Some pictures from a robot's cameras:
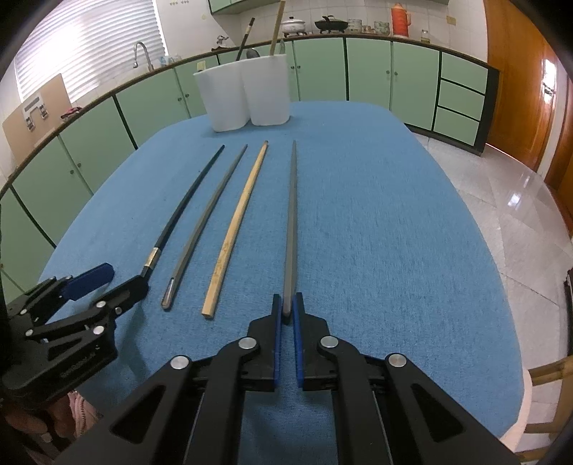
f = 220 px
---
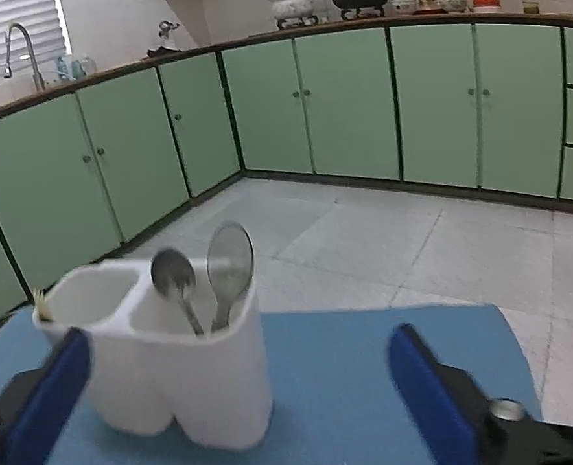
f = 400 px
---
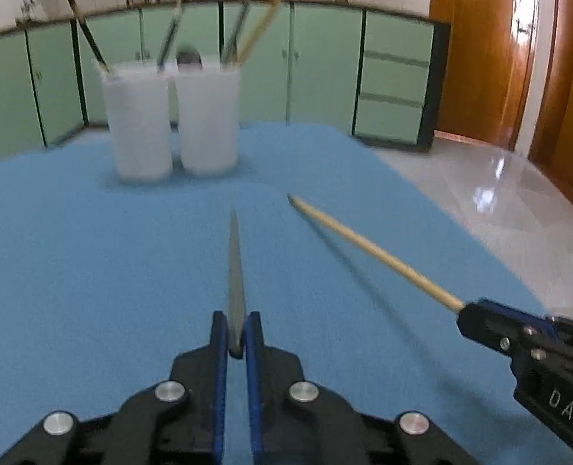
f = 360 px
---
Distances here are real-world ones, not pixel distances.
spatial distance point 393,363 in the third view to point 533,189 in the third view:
2.18 m.
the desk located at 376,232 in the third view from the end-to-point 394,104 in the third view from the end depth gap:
1.16 m.
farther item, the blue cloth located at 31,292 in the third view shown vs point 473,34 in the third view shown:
Point 473,34 in the third view shown.
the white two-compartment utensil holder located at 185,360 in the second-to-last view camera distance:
0.21 m.
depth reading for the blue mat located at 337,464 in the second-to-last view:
0.24 m.
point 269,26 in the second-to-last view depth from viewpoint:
2.31 m.
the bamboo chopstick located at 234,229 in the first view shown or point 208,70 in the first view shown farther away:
Point 208,70 in the first view shown.
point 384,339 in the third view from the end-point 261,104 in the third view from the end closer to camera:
Point 384,339 in the third view from the end.
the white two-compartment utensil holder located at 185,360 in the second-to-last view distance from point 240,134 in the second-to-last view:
2.08 m.
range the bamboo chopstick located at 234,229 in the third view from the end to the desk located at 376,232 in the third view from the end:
0.11 m.
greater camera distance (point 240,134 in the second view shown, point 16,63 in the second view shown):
Point 240,134 in the second view shown.
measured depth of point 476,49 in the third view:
2.00 m.
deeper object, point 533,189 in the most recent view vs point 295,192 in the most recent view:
Point 533,189 in the most recent view.
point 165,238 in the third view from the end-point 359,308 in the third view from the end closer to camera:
Point 359,308 in the third view from the end.
